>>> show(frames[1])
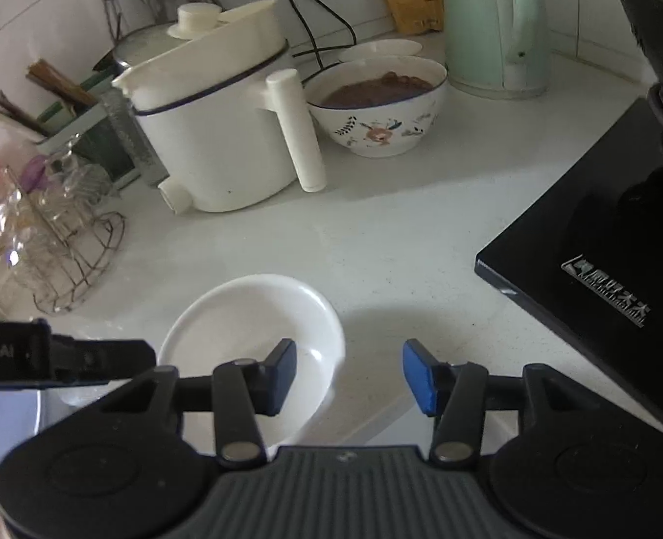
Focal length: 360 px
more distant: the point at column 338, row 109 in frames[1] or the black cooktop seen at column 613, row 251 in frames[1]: The point at column 338, row 109 in frames[1].
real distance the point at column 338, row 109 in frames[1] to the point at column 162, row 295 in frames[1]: 0.231 m.
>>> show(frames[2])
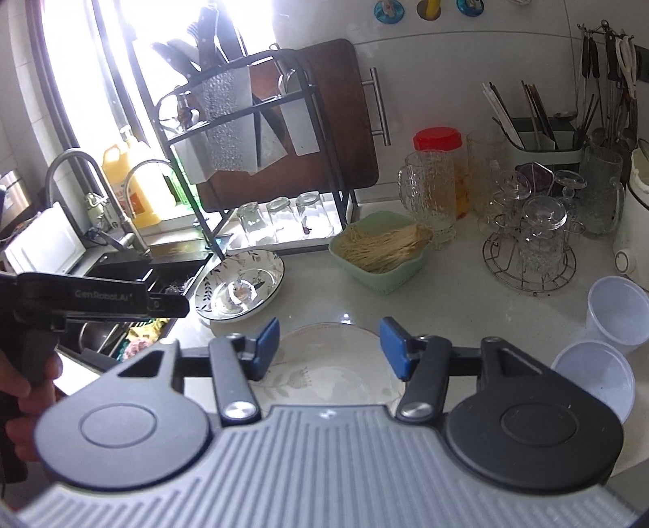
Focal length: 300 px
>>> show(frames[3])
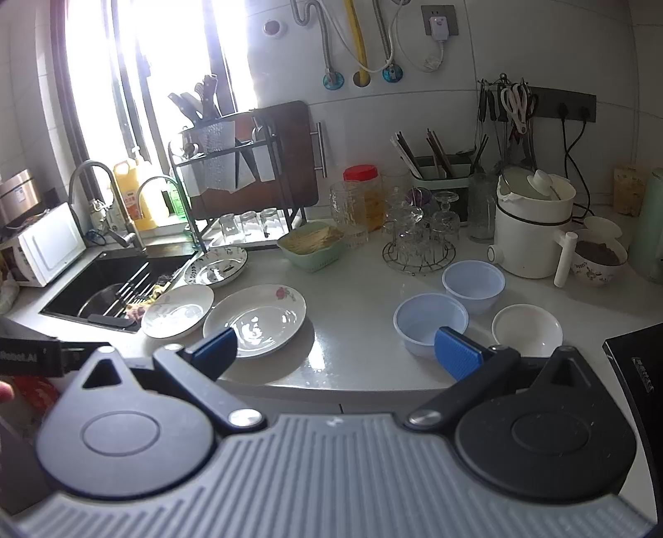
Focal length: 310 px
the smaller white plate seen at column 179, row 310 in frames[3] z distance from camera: 0.643 m.
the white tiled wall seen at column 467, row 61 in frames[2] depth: 0.438 m.
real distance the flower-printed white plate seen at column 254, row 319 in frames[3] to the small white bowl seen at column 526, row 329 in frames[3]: 0.495 m.
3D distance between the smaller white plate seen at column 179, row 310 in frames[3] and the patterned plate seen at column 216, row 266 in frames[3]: 0.180 m.
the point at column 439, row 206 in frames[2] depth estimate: 0.475 m.
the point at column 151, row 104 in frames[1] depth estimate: 0.260 m.
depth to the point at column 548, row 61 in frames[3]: 0.569 m.
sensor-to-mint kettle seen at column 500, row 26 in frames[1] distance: 0.331 m.
